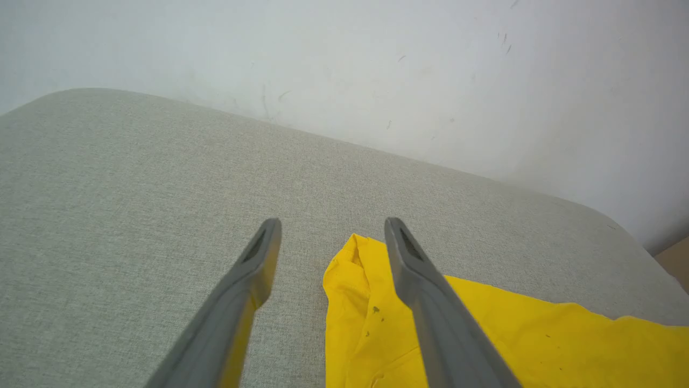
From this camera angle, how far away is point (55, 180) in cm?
23.8

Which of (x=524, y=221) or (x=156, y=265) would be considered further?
(x=524, y=221)

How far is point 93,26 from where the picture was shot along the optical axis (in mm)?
471

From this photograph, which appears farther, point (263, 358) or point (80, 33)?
point (80, 33)

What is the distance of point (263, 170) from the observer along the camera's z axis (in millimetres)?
321

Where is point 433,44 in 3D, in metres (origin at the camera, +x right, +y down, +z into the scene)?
(0.163, -0.256, 0.478)

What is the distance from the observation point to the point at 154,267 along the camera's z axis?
20.0 cm

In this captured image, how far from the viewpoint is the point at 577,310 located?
10.43 inches

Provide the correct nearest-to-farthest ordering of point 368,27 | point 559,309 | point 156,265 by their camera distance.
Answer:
point 156,265 < point 559,309 < point 368,27

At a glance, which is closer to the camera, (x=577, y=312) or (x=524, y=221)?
(x=577, y=312)

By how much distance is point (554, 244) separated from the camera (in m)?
0.361

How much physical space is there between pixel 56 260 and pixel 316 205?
21.4 centimetres

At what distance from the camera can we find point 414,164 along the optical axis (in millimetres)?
444

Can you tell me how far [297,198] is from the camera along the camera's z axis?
0.967 feet

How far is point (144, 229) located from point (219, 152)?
5.27 inches

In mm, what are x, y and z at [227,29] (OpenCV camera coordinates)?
(-207, -283, 473)

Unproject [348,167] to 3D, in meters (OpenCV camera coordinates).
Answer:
(0.008, -0.026, 0.377)

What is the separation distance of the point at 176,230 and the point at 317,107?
405 mm

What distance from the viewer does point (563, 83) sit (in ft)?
1.687

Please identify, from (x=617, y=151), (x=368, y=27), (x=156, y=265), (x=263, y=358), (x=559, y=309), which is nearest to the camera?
(x=263, y=358)

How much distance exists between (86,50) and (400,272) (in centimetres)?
73.2

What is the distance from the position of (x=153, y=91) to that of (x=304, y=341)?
60.7 centimetres

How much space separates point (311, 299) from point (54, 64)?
0.733 m
